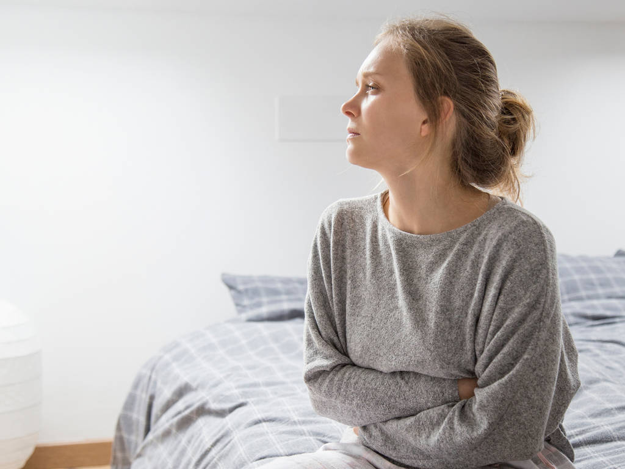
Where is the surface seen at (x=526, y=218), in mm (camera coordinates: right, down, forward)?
(353, -27, 1080)

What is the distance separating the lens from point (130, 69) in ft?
9.16

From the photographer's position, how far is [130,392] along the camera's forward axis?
241 cm

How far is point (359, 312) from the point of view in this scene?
1.23 meters

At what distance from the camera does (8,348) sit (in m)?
2.30

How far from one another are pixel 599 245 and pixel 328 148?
1439 millimetres

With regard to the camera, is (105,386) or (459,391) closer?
(459,391)

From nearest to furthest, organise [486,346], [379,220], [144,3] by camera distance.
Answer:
[486,346], [379,220], [144,3]

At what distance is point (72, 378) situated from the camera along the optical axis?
282 cm

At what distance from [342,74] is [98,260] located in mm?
1355

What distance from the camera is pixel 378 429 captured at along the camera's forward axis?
1.17 metres

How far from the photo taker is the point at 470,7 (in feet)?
9.39

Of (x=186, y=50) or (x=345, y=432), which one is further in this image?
(x=186, y=50)

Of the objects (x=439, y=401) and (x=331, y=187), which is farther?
(x=331, y=187)

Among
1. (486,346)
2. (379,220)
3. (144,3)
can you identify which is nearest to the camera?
(486,346)

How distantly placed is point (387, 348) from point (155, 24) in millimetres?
2119

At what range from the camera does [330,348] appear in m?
1.24

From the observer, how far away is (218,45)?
2.87 metres

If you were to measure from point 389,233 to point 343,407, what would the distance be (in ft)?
1.08

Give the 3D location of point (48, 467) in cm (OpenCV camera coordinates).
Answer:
(-112, 99, 278)

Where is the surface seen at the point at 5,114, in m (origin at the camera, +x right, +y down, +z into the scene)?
(-1.27, -0.50, 2.71)

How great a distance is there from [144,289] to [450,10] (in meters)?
1.83

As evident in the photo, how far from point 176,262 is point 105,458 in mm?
891
